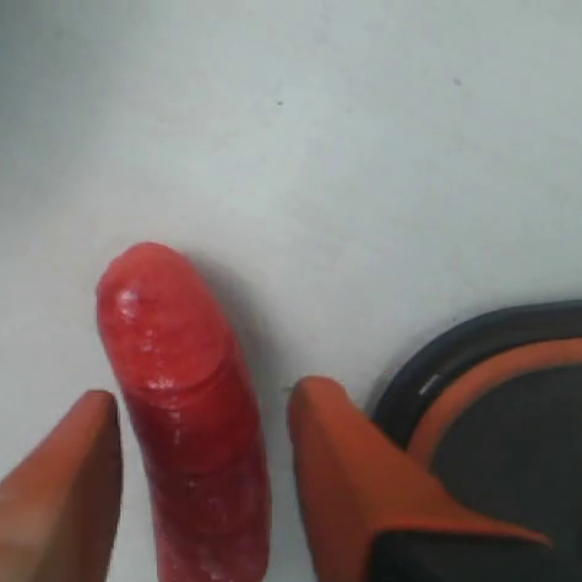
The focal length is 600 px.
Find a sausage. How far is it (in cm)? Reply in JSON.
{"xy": [164, 332], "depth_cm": 11.9}
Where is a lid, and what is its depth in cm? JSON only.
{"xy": [513, 452], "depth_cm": 16.6}
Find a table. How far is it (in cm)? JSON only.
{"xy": [306, 148], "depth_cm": 14.3}
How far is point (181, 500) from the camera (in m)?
0.13
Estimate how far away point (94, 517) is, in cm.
9.4
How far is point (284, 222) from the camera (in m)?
0.15
